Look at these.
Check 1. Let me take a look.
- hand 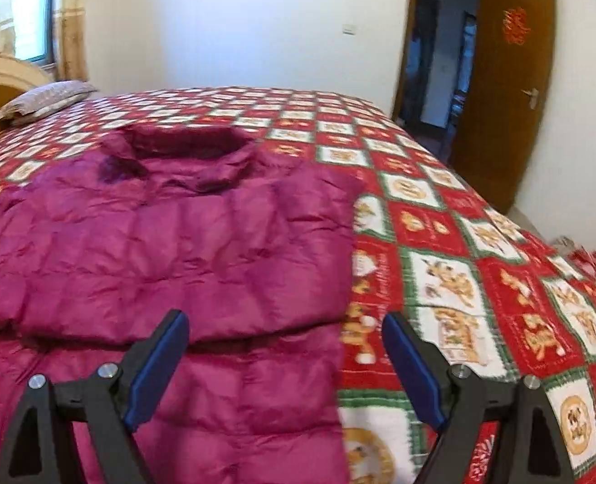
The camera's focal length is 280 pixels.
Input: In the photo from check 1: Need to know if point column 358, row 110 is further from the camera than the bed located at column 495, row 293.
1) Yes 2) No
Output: 1)
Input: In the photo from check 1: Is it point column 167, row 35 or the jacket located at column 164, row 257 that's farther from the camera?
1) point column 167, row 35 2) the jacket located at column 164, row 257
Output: 1)
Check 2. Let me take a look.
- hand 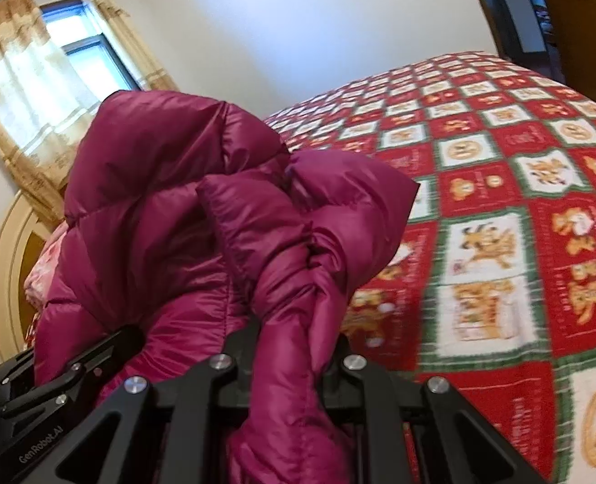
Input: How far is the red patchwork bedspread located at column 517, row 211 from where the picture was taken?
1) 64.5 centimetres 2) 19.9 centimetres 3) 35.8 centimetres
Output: 2)
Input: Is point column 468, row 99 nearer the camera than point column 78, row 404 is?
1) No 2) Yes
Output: 1)
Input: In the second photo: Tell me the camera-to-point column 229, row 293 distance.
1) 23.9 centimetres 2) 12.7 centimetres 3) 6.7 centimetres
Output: 2)
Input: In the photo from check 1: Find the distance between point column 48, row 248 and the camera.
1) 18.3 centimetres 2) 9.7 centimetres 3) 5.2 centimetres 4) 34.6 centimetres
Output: 1)
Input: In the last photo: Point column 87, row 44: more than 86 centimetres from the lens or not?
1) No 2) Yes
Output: 2)
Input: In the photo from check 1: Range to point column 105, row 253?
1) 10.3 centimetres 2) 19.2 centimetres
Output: 2)
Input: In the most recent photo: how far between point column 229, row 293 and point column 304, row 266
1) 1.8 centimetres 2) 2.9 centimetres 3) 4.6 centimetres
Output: 3)
